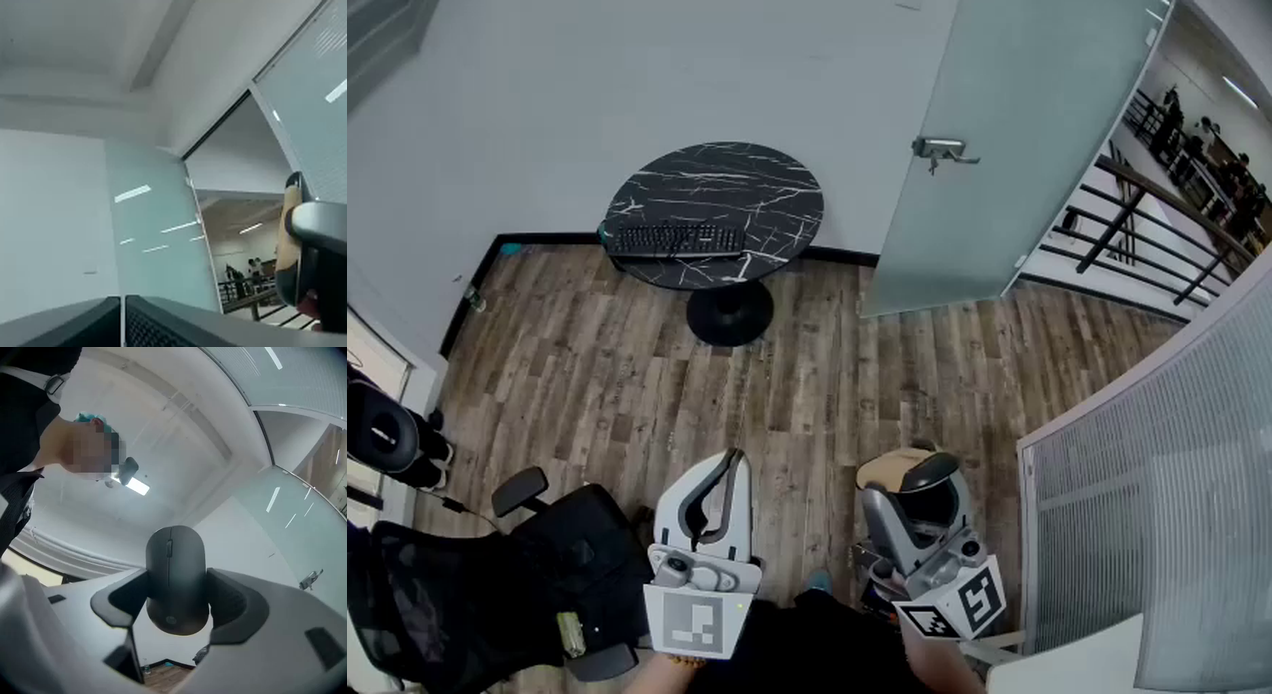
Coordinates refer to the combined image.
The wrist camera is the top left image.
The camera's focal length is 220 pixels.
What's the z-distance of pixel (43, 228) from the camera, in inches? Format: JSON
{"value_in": 47.8}
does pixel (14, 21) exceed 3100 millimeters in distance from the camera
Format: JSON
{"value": false}
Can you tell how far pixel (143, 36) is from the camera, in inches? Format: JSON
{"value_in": 73.8}
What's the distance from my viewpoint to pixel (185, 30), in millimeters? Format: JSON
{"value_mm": 2058}
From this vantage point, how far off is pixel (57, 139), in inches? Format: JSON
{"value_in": 59.6}
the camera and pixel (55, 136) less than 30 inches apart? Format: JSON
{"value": false}
